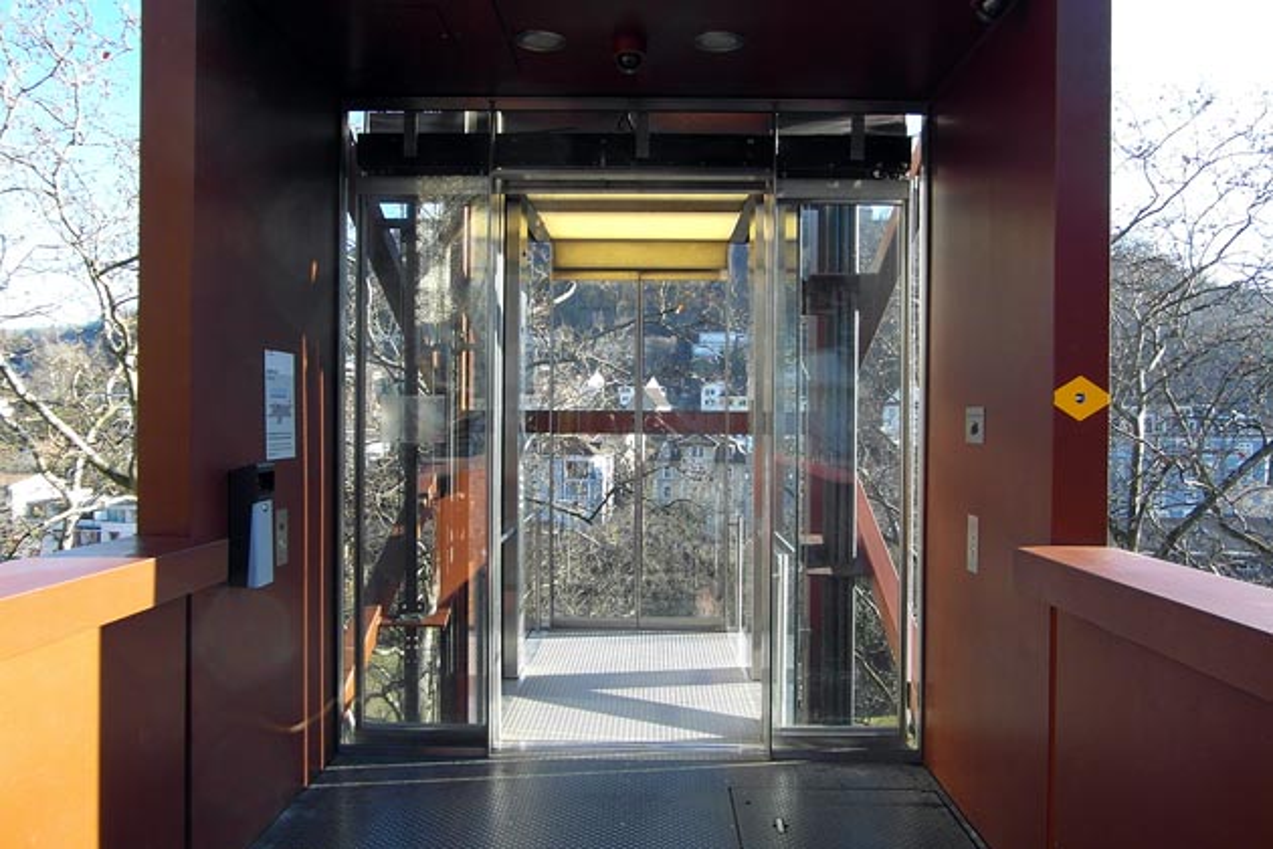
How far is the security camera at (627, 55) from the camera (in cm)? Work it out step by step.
Opposite edges: (629, 29), (629, 75)
Real span ≈ 17.6 cm
Span in the image = 75 − 29 = 46 px
Focal length ≈ 850 px
Depth = focal length × real span ÷ span in the image = 850 × 17.6 ÷ 46 = 325.2 cm
